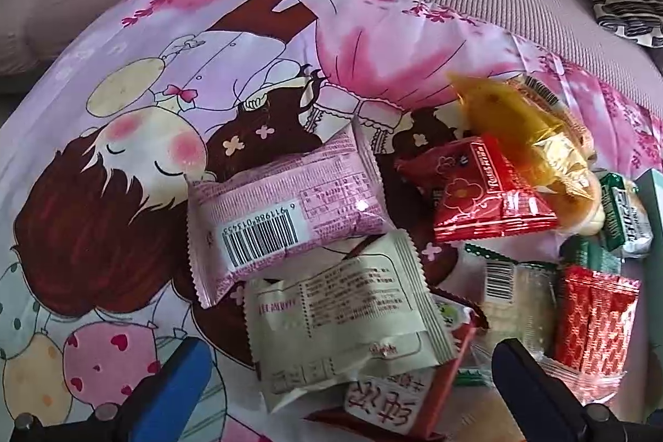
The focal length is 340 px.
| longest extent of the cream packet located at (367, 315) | 86 mm. |
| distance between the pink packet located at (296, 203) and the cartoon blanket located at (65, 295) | 146 mm. |
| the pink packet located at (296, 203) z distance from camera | 148 mm. |
